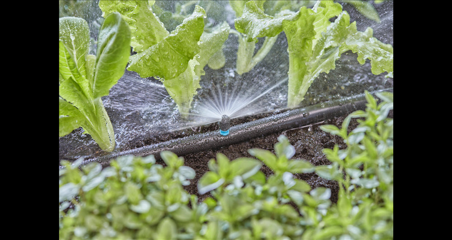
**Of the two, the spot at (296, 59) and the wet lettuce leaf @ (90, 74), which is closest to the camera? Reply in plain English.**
Checking the spot at (296, 59) against the wet lettuce leaf @ (90, 74), the one with less depth is the wet lettuce leaf @ (90, 74).

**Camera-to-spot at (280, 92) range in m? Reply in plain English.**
Seen from the camera, the spot at (280, 92) lies at a depth of 0.826 meters.

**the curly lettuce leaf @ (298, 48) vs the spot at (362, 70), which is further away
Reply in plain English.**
Of the pair the curly lettuce leaf @ (298, 48) and the spot at (362, 70), the one farther out is the spot at (362, 70).

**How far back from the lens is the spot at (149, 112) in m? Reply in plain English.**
The spot at (149, 112) is at a depth of 0.772 meters.

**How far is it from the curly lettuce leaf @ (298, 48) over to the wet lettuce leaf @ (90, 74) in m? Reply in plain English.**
Taking depth into account, the curly lettuce leaf @ (298, 48) and the wet lettuce leaf @ (90, 74) are 0.321 meters apart.

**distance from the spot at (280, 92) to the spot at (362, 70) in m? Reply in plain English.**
The spot at (280, 92) and the spot at (362, 70) are 0.183 meters apart.

